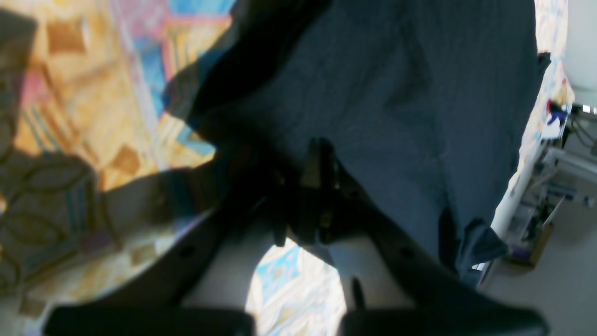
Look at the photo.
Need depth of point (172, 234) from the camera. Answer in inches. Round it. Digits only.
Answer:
4
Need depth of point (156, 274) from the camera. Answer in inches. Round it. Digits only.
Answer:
2
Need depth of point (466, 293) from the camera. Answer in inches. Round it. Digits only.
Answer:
2
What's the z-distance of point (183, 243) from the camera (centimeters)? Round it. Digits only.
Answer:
7
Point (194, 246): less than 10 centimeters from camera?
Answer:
Yes.
